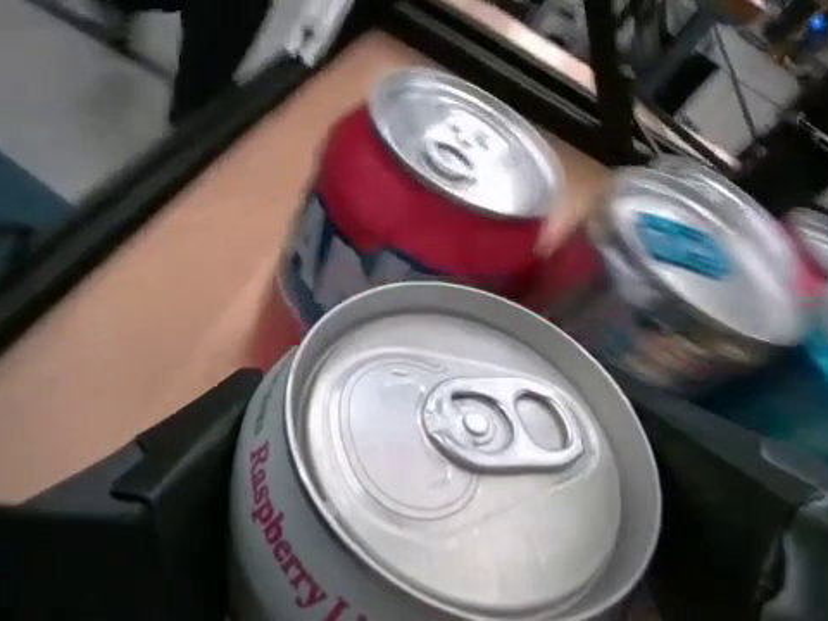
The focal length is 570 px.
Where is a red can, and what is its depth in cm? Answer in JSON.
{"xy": [435, 197], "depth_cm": 14.2}
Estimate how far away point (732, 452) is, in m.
0.073
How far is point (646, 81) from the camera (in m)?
1.718
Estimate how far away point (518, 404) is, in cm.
8.7
